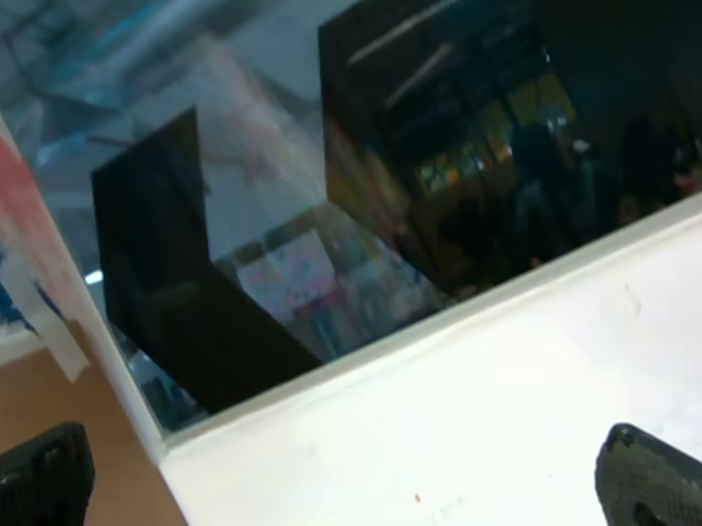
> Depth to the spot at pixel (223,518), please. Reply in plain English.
Seen from the camera, the spot at pixel (223,518) lies at a depth of 79.2 cm.
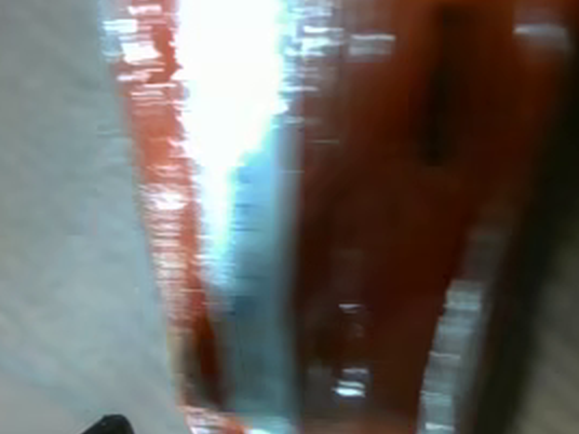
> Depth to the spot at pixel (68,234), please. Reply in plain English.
Seen from the camera, the spot at pixel (68,234) lies at a depth of 12.0 cm.
